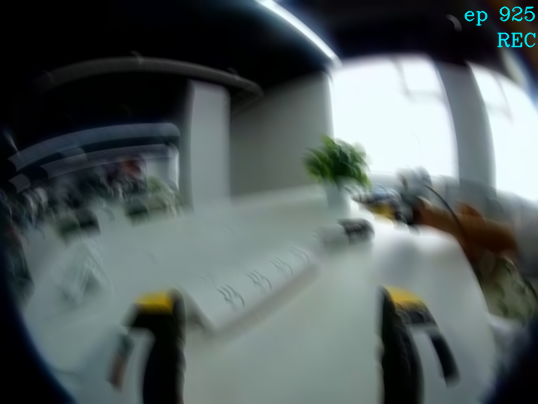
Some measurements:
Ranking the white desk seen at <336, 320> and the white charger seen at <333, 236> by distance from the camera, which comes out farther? The white charger.
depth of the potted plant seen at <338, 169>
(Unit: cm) 87 cm.
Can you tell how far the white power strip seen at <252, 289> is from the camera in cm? 20 cm.
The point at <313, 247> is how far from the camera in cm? 37 cm.
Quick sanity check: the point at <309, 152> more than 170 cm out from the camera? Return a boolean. True
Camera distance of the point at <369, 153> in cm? 198 cm.
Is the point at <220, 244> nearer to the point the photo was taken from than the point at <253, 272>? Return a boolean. False
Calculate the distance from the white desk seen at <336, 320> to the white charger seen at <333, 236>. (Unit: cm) 22 cm.
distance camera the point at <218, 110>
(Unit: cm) 265 cm.
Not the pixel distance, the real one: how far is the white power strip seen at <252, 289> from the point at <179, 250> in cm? 26 cm.
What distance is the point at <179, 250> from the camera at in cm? 37 cm.
